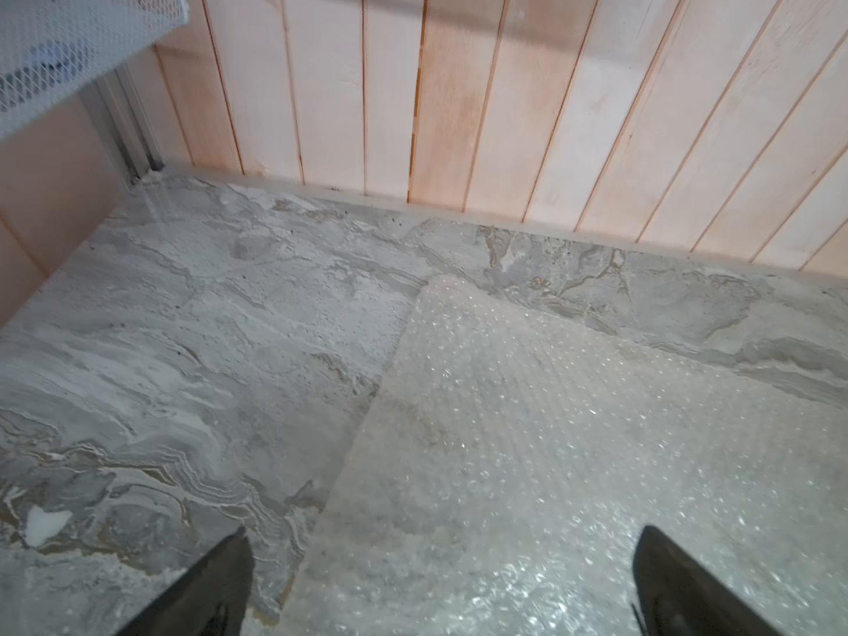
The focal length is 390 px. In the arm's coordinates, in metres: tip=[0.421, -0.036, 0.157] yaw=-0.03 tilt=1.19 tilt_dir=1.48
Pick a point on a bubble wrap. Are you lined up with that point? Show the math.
Bubble wrap: at (558, 481)
Spot straight below the gripper: (404, 617)
Error right in the picture ≈ 0.096 m
Error up in the picture ≈ 0.068 m
Picture right, in the arm's axes = (cos(yaw), sin(yaw)) = (cos(-0.03), sin(-0.03)) = (1.000, -0.030)
Picture up, in the arm's axes = (-sin(yaw), cos(yaw)) = (0.030, 1.000)
Move = error right × picture right + error up × picture up = 0.096 × (1.000, -0.030) + 0.068 × (0.030, 1.000) = (0.098, 0.065) m
Goal = tip + move = (0.421, -0.036) + (0.098, 0.065) = (0.519, 0.029) m
Distance to move = √(0.098² + 0.065²) = 0.118 m
Lined up (within 0.02 m)? 0.118 ≥ 0.02, so no
